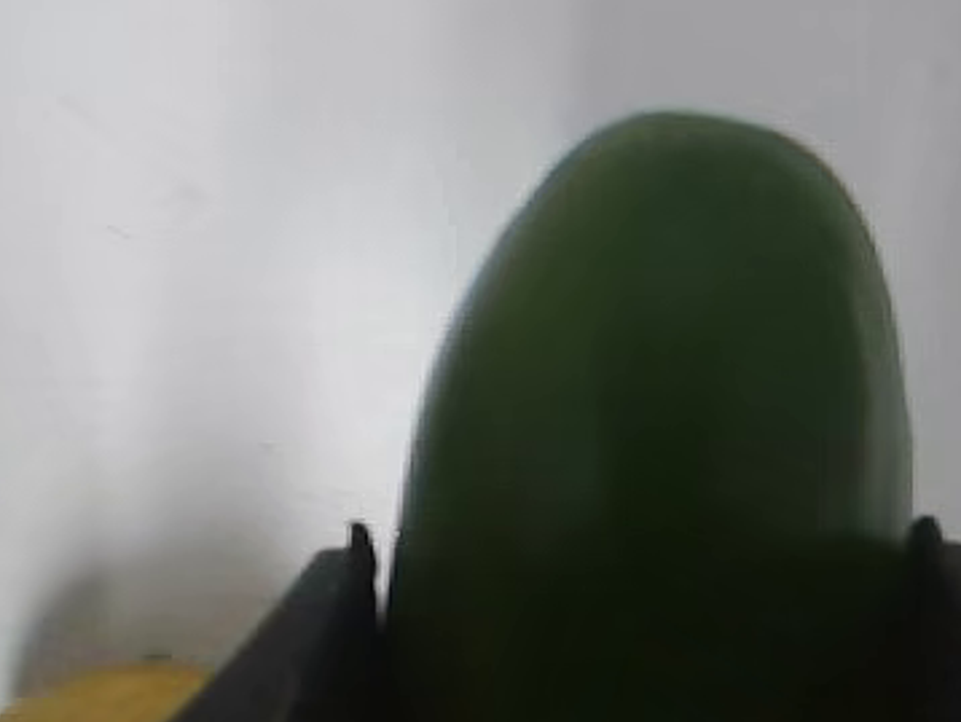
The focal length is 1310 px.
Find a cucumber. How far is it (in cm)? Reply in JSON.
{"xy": [653, 546], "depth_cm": 9.5}
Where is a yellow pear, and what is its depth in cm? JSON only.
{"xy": [116, 699], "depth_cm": 21.5}
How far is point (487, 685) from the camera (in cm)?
9.8
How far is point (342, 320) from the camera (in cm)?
22.7
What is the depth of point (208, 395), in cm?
23.1
